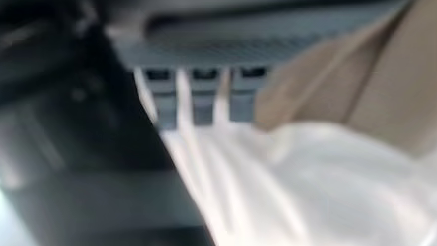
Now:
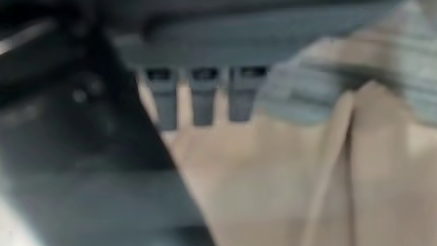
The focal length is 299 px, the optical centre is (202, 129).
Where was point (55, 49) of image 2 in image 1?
on the gripper
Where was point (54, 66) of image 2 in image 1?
on the gripper
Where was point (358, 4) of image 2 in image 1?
on the gripper
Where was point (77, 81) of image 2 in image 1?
on the gripper
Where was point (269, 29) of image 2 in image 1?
on the gripper
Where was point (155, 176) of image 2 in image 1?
on the gripper
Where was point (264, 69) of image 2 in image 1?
on the gripper
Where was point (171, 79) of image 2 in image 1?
on the gripper
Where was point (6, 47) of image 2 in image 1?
on the gripper
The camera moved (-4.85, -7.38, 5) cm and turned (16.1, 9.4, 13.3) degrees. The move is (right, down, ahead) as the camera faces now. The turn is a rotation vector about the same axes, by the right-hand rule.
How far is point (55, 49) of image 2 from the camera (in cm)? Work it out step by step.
Same point in image 1: it moves with the camera, so can't triangulate
Estimated depth ≈ 7.0 cm
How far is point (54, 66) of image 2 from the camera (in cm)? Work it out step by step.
Same point in image 1: it moves with the camera, so can't triangulate
Estimated depth ≈ 7.0 cm
